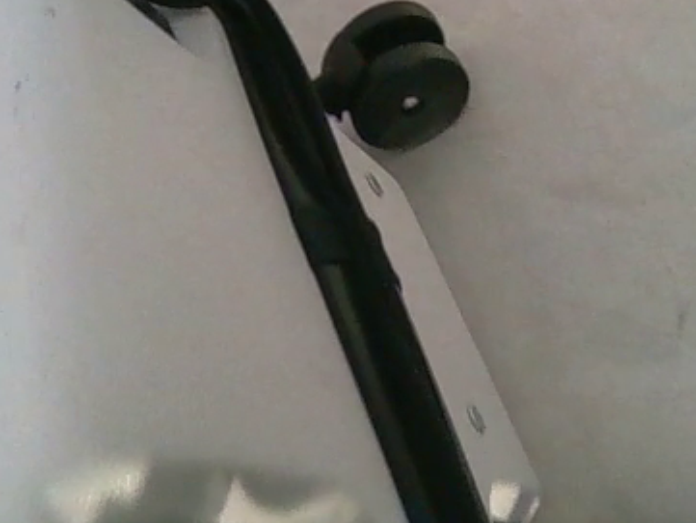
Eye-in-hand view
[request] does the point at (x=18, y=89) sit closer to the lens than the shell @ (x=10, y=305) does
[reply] No.
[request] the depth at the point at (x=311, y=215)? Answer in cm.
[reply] 21.9 cm.
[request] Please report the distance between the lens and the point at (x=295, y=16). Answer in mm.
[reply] 454 mm.
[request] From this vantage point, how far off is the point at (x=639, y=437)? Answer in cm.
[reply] 28.7 cm.
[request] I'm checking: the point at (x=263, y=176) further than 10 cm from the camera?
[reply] Yes.
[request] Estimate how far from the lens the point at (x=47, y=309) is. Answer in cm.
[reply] 13.4 cm.
